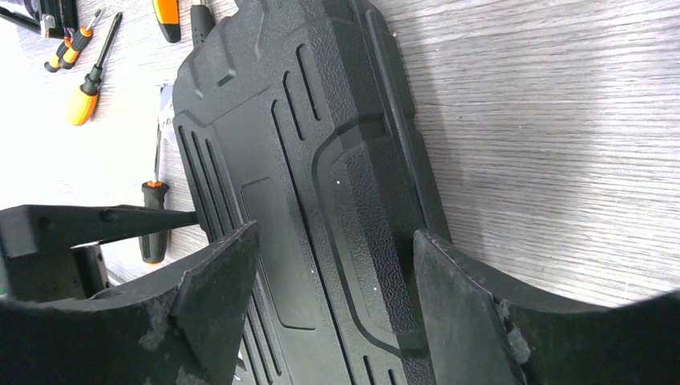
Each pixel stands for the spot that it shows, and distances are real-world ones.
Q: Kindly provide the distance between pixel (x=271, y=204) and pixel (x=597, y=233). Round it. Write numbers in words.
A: Fifteen centimetres
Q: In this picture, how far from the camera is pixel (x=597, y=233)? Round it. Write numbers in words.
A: Fifteen centimetres
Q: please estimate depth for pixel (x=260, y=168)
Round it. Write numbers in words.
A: Eighteen centimetres
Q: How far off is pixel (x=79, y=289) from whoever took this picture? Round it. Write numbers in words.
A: Nineteen centimetres
